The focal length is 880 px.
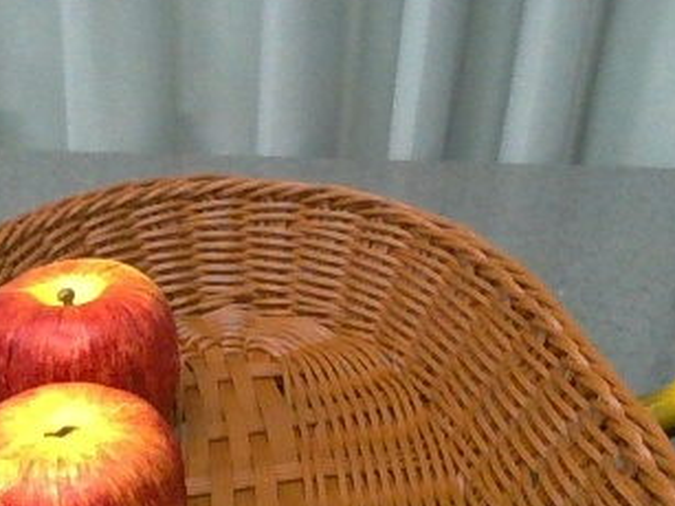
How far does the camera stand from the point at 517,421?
314 mm

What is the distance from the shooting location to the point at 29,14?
63.5 centimetres

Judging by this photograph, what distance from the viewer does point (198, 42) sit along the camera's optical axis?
0.665 meters

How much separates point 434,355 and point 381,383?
2.5cm

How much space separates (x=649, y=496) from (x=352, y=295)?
0.182m

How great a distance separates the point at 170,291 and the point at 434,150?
33.7 cm

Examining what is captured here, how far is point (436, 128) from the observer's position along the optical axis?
68.6 cm

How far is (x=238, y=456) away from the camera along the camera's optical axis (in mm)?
326

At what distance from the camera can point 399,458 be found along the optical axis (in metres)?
0.330

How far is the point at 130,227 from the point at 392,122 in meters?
0.321

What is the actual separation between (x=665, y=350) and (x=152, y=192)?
10.28 inches

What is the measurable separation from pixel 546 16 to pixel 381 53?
0.117 m

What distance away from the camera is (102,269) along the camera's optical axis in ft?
1.034

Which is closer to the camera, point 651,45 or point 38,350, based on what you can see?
point 38,350

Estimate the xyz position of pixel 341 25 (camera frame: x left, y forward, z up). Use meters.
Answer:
(-0.002, 0.663, 0.166)

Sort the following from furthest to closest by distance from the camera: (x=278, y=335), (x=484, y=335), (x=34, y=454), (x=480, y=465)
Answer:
(x=278, y=335), (x=484, y=335), (x=480, y=465), (x=34, y=454)

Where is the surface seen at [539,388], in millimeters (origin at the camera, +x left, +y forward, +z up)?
(-70, 313, -47)

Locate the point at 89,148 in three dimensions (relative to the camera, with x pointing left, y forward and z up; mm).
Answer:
(187, 652, 79)

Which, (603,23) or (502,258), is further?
(603,23)

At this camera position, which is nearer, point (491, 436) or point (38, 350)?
point (38, 350)

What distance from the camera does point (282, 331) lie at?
40.5cm

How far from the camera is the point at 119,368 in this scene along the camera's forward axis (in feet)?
0.916

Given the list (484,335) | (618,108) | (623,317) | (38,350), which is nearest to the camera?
(38,350)
